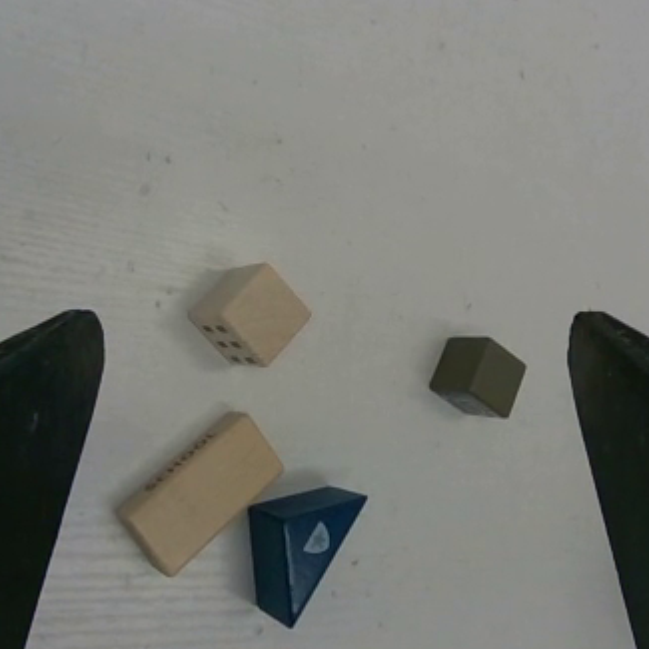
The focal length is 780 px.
### Is it wrong to say that the tan cube at (248, 316) sits right of the dark grey cube at (480, 372) from the camera's point of view?
a: yes
b: no
a

### Is it untrue that the dark grey cube at (480, 372) is not left of the tan cube at (248, 316)?
a: yes
b: no
b

